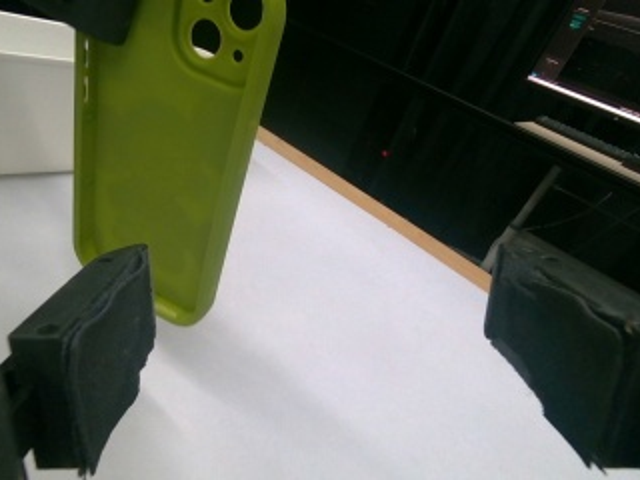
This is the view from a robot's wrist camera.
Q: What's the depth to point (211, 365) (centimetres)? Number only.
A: 24
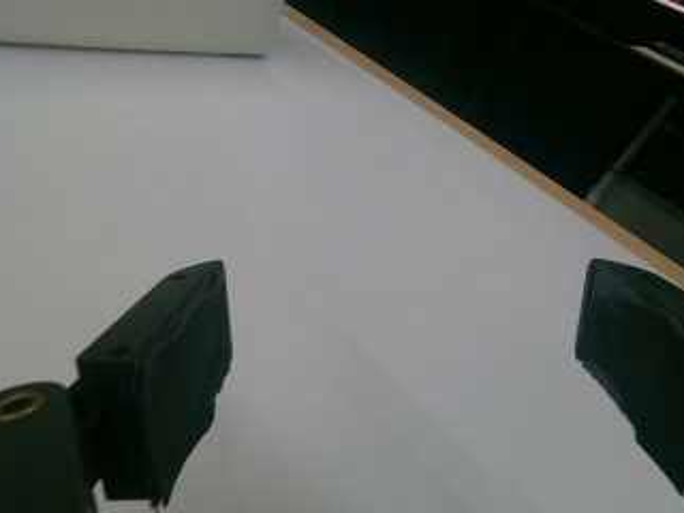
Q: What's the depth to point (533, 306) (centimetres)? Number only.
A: 27
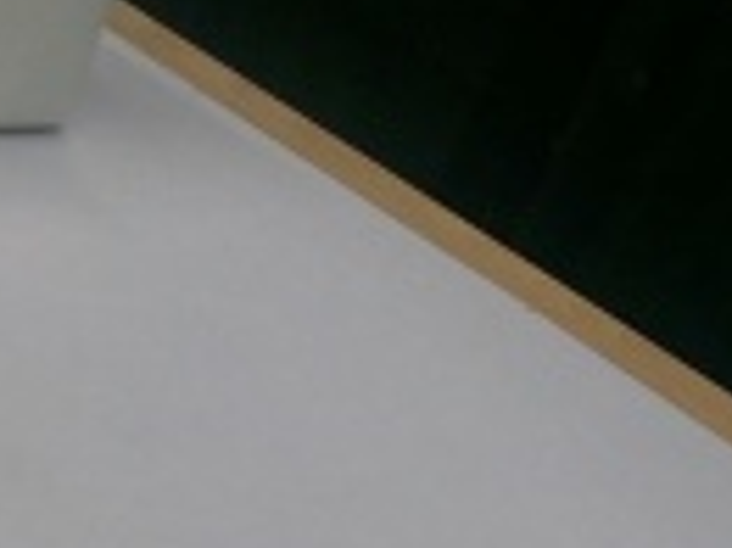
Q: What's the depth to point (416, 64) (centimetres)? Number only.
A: 169
